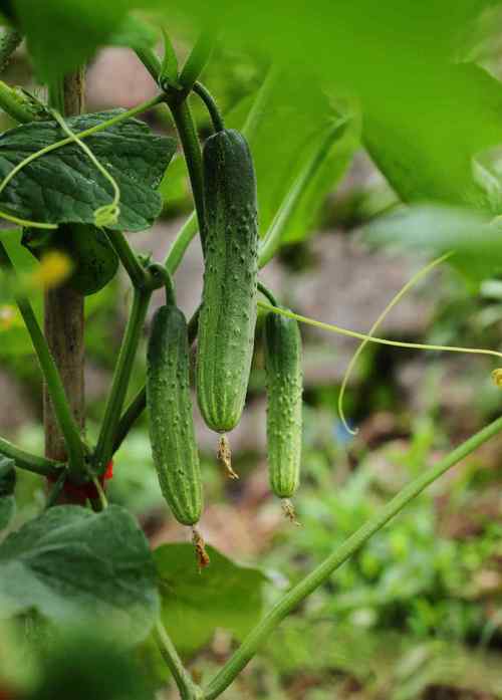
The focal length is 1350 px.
In this photo, does pixel (63,48) lie less than 800 millimeters from the point the shot was taken from? (Y/N) Y
Tell me whether the cucumber stem near (176,665) is closer to the camera than pixel (13,559). (Y/N) N
Tell me how far it is between the curly tendril near (107,209) and the cucumber stem near (176,665). (in millimeters) ~214 millimeters
Guess how far the curly tendril near (107,209) is from the lens. (in millimeters) The camera is 530 millimeters from the curly tendril near (107,209).
What's the range from the camera to pixel (95,174) (millimeters)? Estimated at 560 millimeters.
What's the distance to the cucumber near (227,280) from the camera position (millimeters)? Roughly 574 millimeters.
What's the z-distance of pixel (4,477) from the camera (millimeters)? 566 millimeters, roughly.
